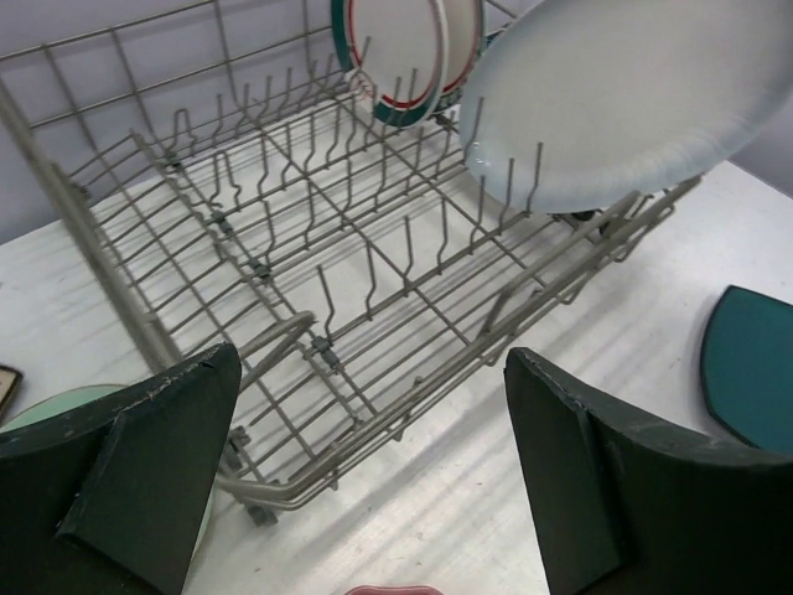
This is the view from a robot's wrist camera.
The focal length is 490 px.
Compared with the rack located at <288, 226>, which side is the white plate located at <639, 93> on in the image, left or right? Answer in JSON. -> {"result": "right"}
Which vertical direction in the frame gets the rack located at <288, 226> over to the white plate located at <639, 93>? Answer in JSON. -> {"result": "up"}
